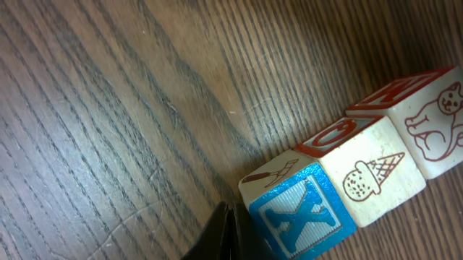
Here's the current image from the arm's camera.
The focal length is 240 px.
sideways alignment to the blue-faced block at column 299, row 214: right 25 millimetres
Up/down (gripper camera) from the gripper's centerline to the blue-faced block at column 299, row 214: up
